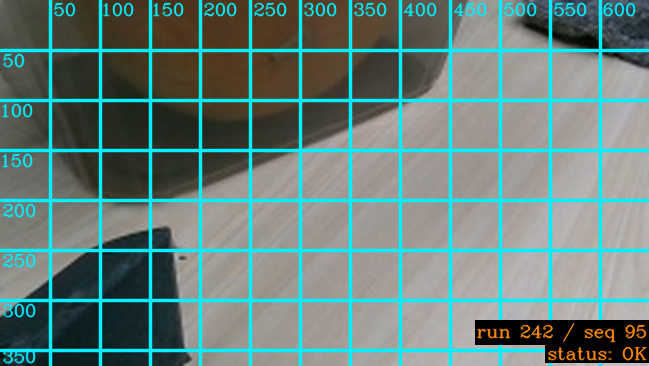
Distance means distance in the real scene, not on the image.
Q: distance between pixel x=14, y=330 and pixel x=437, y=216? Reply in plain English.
A string stretched from pixel x=14, y=330 to pixel x=437, y=216 would measure 20.0 centimetres.

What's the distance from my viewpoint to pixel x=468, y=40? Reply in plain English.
From the lens, pixel x=468, y=40 is about 36.4 centimetres away.

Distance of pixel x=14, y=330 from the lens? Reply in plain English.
The distance between the camera and pixel x=14, y=330 comes out to 6.4 centimetres.

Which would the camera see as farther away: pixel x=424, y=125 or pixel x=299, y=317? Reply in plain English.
Seen from the camera, of pixel x=424, y=125 and pixel x=299, y=317 the further one is pixel x=424, y=125.

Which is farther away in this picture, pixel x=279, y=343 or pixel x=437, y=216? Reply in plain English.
Given pixel x=279, y=343 and pixel x=437, y=216, the farther one from the lens is pixel x=437, y=216.

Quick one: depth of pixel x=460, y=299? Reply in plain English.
Measured from the camera, pixel x=460, y=299 is 21.4 centimetres away.

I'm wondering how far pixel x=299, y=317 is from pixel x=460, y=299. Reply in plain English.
The estimated distance from pixel x=299, y=317 to pixel x=460, y=299 is 6.3 centimetres.

